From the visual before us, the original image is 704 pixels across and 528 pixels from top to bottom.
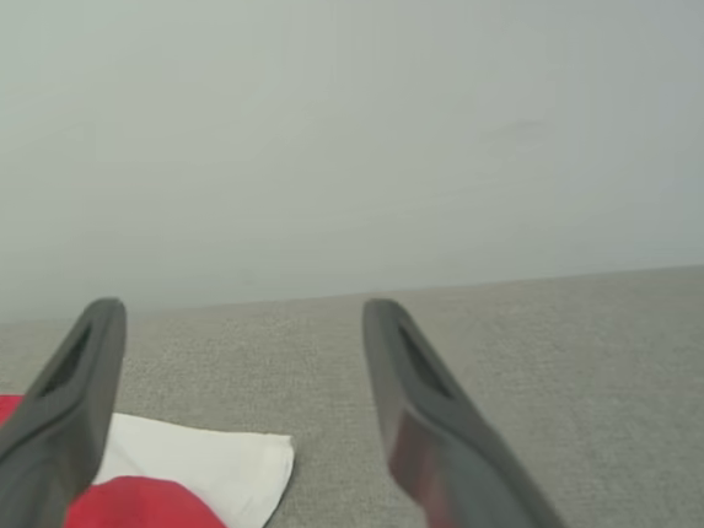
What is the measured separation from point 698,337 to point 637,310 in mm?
40

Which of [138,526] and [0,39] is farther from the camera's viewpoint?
[0,39]

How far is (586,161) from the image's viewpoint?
578 millimetres

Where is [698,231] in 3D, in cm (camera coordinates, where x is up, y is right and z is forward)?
(2.9, 31.4, 61.2)

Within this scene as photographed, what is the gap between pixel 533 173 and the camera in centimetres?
58.0

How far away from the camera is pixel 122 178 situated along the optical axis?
562 millimetres

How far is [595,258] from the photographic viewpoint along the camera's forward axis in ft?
2.029

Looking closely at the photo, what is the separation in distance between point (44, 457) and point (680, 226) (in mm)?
638

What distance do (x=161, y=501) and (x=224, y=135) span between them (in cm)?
38.3

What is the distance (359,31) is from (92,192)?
0.959 feet

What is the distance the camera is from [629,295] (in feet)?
1.404

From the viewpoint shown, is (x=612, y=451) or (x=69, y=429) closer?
(x=69, y=429)

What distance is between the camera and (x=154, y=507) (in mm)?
234

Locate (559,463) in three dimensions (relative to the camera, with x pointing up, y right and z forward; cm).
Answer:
(-9.0, 9.2, 28.8)

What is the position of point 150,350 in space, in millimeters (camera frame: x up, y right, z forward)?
(-60, -139, 398)

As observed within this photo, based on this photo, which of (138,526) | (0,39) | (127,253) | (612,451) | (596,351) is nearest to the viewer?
(138,526)

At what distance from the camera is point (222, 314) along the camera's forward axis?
44.9cm

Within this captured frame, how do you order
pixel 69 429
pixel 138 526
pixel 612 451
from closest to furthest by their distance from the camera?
pixel 69 429 < pixel 138 526 < pixel 612 451

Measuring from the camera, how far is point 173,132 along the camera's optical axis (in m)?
0.545

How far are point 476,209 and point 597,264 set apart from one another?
0.131 m

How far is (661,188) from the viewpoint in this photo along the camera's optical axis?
1.945ft

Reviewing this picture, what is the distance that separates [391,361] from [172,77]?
49.7 cm

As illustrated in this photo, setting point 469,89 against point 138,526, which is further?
point 469,89
